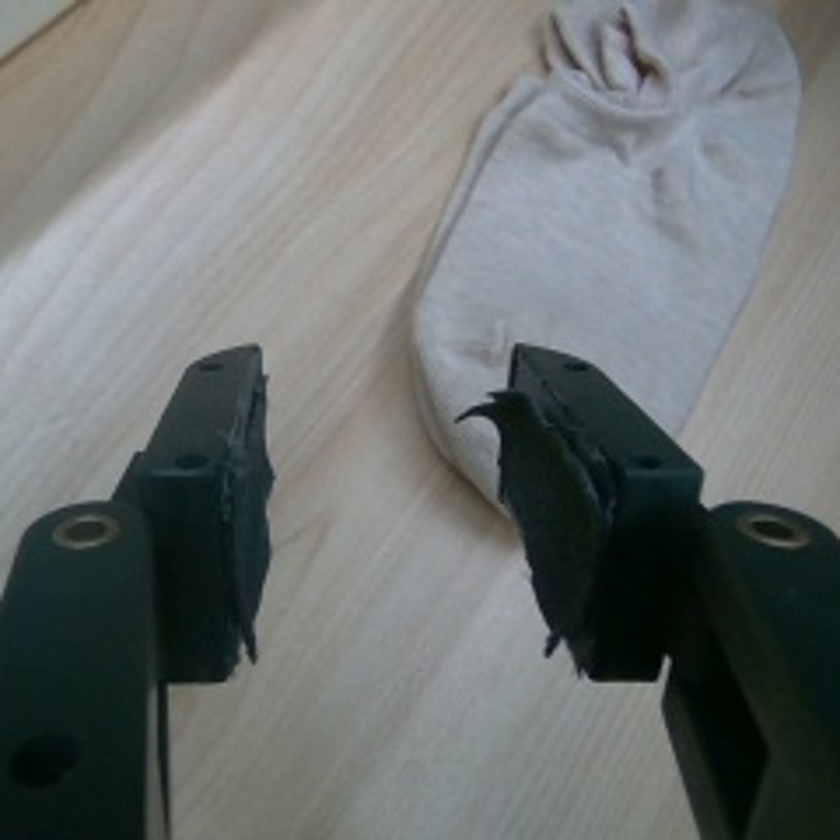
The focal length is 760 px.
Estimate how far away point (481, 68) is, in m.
0.23
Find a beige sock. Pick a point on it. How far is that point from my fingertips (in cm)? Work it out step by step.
Where the fingertips would meet: at (366, 387), depth ≈ 10.8 cm
Beige sock: at (596, 246), depth ≈ 21.8 cm
Ahead = object depth - fingertip depth = 21.8 - 10.8 = 11.0 cm
Right of the fingertips ≈ 7.1 cm
Down from the fingertips ≈ -4.5 cm
Total distance = √(ahead² + right² + down²) = √(11.0² + 7.1² + (-4.5)²) = 13.8 cm
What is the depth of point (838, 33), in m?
0.26
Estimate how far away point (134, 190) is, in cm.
19.9
